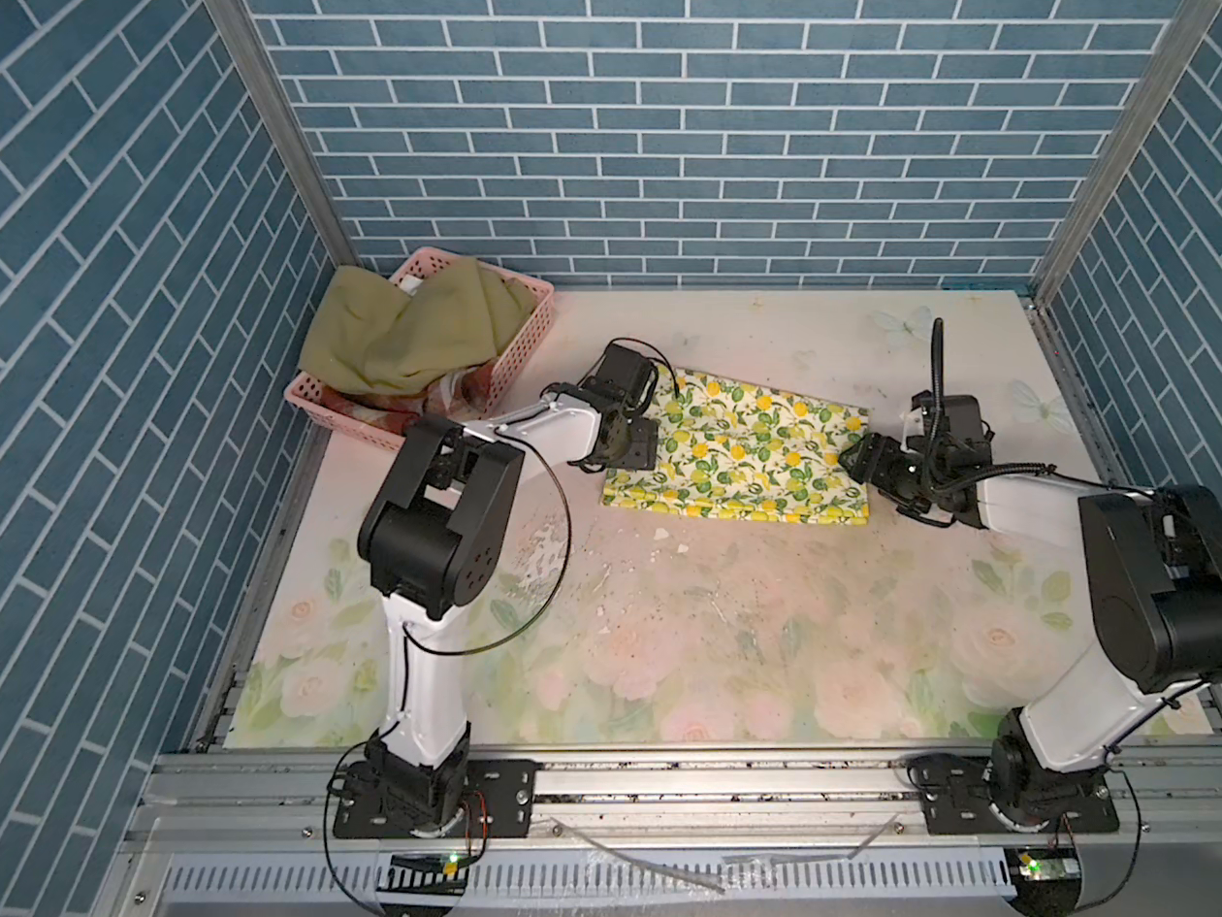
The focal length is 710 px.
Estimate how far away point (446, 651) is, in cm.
59.7
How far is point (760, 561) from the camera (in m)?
0.930
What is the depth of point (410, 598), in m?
0.561
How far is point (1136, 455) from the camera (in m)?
1.039
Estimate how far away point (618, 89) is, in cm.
99.0
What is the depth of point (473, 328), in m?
1.057
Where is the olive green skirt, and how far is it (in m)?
(364, 332), 1.088 m
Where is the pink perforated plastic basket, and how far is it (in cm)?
(301, 392), 102.2 cm
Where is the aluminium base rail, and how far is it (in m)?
(747, 840), 0.733 m
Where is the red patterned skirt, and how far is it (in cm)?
(460, 394), 94.6 cm
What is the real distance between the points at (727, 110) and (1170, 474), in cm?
78.6
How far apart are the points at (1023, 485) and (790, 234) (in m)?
0.642
